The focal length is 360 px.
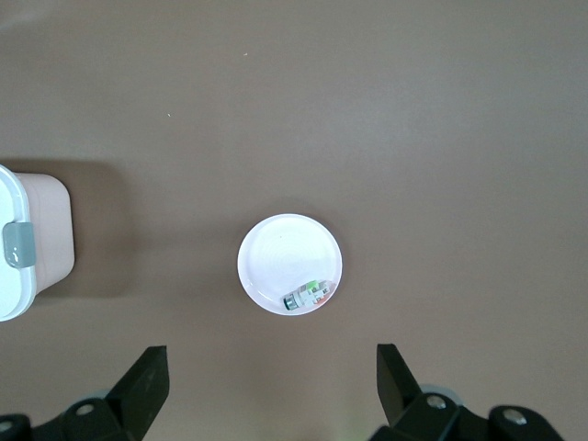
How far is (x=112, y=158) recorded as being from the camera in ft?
2.065

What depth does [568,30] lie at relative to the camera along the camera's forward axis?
1.839 ft

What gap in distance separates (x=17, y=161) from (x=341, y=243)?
1.978 ft

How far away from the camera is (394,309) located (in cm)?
64.5

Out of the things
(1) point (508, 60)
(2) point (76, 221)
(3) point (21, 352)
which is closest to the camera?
(1) point (508, 60)

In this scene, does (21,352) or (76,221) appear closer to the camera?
(76,221)

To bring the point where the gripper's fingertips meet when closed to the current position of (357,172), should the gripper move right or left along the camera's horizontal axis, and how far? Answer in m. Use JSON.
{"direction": "right", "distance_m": 0.117}

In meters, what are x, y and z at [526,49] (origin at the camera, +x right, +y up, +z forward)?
(0.373, 0.279, 0.568)

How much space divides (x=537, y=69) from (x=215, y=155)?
551 mm

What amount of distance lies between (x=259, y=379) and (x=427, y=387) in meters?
0.319

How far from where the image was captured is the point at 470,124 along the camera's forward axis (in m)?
0.590

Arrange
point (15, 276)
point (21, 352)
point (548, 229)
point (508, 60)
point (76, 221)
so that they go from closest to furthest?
point (15, 276) → point (508, 60) → point (548, 229) → point (76, 221) → point (21, 352)

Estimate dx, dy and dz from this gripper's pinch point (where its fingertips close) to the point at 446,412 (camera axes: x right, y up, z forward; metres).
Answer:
(0.053, 0.006, -0.065)

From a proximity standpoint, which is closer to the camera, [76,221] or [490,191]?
[490,191]

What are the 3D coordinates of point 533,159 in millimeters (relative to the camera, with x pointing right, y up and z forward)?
(400, 105, 593)

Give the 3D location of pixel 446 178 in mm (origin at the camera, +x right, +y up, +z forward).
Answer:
(258, 74, 605)

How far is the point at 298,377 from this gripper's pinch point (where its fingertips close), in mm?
563

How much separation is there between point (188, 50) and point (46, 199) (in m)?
0.337

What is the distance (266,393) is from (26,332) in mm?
486

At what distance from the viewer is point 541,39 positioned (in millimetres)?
564

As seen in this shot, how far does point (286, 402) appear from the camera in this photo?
2.245 feet

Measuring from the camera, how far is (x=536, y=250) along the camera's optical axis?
616mm

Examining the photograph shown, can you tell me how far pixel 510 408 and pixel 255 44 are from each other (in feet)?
2.010

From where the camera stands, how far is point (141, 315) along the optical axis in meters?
0.672

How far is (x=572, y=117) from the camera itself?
1.902ft

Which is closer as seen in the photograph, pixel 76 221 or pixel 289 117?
pixel 289 117

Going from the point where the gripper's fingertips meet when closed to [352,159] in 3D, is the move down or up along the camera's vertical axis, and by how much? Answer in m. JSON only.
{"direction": "up", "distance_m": 0.167}
